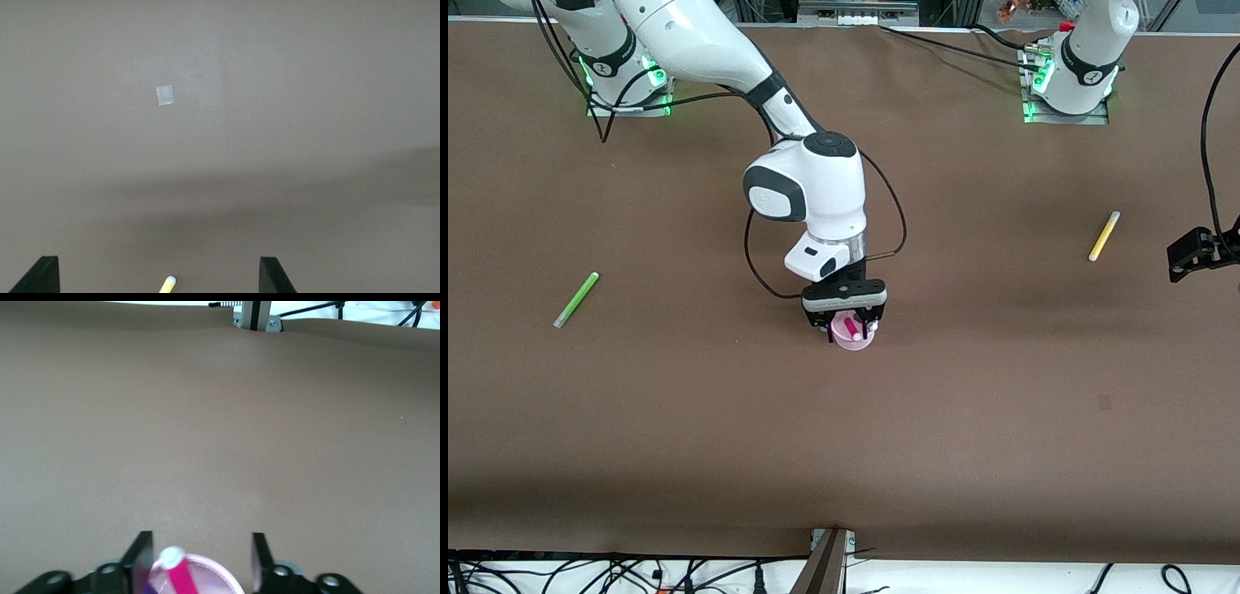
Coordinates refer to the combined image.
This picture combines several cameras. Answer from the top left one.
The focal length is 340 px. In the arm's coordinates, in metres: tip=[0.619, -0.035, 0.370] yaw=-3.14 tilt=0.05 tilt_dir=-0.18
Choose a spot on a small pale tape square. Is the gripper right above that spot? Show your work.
Small pale tape square: at (166, 96)
Where the gripper would land: (187, 156)
Gap right in the picture ≈ -0.032 m
Gap up in the picture ≈ 0.096 m
Picture right, in the arm's axes = (cos(yaw), sin(yaw)) = (cos(-3.14), sin(-3.14)) = (-1.000, -0.002)
Picture up, in the arm's axes = (-sin(yaw), cos(yaw)) = (0.002, -1.000)
Move = gap right × picture right + gap up × picture up = -0.032 × (-1.000, -0.002) + 0.096 × (0.002, -1.000) = (0.032, -0.096) m
Target = tip + move = (0.619, -0.035) + (0.032, -0.096) = (0.651, -0.131) m
Distance to move = √(0.032² + (-0.096)²) = 0.101 m
Lined up (within 0.02 m)? 0.101 ≥ 0.02, so no
